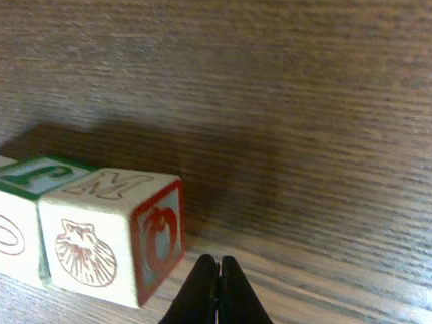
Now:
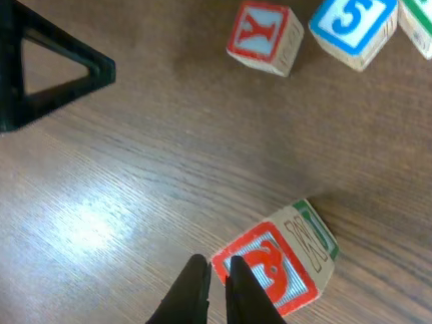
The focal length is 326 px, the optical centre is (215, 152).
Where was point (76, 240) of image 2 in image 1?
out of view
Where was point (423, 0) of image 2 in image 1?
out of view
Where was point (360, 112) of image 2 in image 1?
out of view
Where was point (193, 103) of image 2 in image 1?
out of view
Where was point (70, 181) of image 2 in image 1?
out of view
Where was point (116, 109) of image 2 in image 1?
out of view
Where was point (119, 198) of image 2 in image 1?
out of view
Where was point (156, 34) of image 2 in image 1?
out of view
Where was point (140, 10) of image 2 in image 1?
out of view
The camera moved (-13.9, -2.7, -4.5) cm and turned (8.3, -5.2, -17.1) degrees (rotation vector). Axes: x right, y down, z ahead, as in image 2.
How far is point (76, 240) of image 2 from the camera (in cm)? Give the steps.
Match in image 1: out of view, so can't triangulate
Estimated depth ≈ 28.7 cm
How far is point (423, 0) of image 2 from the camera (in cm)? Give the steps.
Match in image 1: out of view, so can't triangulate
Estimated depth ≈ 14.1 cm
